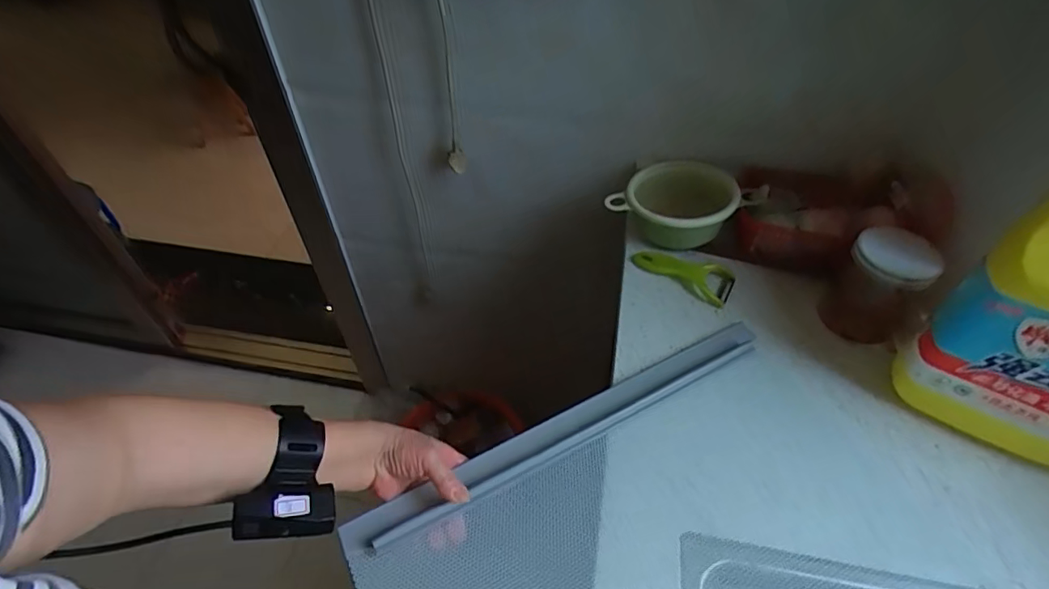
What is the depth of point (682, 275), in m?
0.678
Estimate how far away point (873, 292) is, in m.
0.558
